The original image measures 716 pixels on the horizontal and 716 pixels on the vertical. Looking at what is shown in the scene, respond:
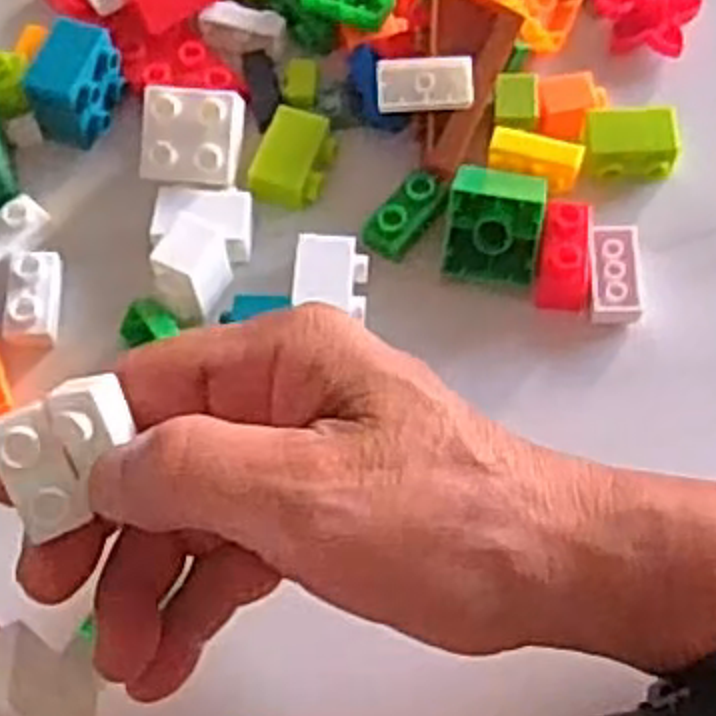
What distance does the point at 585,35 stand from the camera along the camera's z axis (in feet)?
1.467

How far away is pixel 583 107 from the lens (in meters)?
0.415

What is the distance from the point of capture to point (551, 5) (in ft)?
1.447

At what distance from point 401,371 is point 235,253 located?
0.473 ft

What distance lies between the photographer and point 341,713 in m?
0.357

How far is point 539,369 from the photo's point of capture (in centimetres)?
39.4

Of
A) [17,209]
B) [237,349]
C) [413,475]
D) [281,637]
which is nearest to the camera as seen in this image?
[413,475]

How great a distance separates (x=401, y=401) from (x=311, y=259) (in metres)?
0.136

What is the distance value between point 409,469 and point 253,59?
0.775 feet

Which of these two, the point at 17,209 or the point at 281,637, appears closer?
the point at 281,637

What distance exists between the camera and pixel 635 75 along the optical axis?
44.3 centimetres

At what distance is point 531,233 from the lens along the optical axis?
0.389 metres

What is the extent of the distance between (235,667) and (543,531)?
0.455 ft

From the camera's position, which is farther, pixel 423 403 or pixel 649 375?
pixel 649 375

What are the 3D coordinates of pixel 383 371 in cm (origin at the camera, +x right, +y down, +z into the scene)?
(0.6, 0.3, 27.1)

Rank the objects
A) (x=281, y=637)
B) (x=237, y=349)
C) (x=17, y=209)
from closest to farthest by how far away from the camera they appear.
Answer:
(x=237, y=349)
(x=281, y=637)
(x=17, y=209)

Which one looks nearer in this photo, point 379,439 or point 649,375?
point 379,439

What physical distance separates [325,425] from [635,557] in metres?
0.077

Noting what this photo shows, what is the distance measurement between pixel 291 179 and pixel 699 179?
14.6cm

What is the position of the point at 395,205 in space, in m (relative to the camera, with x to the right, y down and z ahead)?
(0.013, -0.052, 0.401)

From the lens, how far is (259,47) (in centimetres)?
44.0

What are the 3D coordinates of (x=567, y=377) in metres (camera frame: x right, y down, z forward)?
(0.070, 0.006, 0.393)

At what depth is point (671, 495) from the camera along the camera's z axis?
0.279m
